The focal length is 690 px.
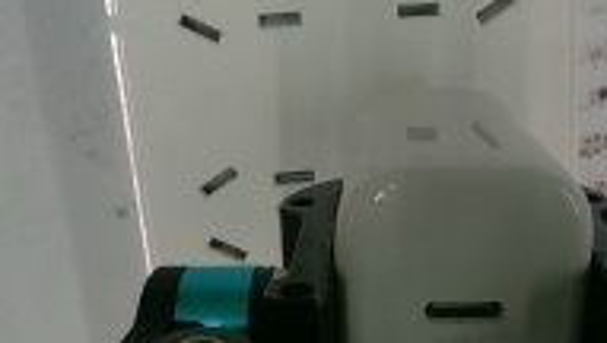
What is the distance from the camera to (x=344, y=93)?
0.129 m

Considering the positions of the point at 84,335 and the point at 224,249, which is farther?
the point at 84,335

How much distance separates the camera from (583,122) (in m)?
0.157

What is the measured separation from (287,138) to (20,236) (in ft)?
0.244

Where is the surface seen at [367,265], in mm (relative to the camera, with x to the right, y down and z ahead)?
(8, 11, 82)

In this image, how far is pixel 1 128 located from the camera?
0.160 m

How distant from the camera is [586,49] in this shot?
154 mm

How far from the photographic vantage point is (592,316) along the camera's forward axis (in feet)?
0.267

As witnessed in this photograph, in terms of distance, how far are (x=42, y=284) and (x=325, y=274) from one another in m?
0.107

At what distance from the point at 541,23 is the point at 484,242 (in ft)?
0.204

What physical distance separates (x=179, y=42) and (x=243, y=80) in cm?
1.3

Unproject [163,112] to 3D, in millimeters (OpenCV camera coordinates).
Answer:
(-25, -11, 130)

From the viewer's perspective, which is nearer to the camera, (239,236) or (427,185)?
(427,185)

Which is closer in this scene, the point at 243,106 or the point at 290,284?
the point at 290,284

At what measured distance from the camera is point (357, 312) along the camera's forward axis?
8.4 centimetres

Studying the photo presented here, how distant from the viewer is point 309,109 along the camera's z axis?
12.9 centimetres

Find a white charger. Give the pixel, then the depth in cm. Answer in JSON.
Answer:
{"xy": [462, 341], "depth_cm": 8.3}

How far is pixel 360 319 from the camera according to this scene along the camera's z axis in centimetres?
8.4
